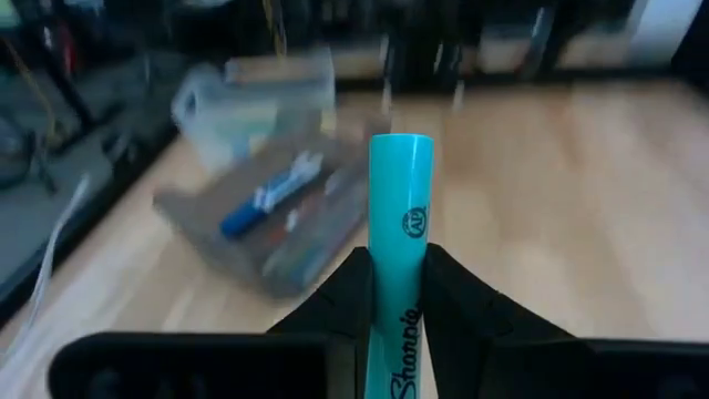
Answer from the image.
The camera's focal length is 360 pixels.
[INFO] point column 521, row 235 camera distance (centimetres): 31.6
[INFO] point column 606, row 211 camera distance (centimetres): 32.7
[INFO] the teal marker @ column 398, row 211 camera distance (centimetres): 9.8
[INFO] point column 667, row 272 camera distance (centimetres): 27.4
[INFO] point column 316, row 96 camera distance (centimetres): 38.9
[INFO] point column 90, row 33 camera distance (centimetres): 279.8
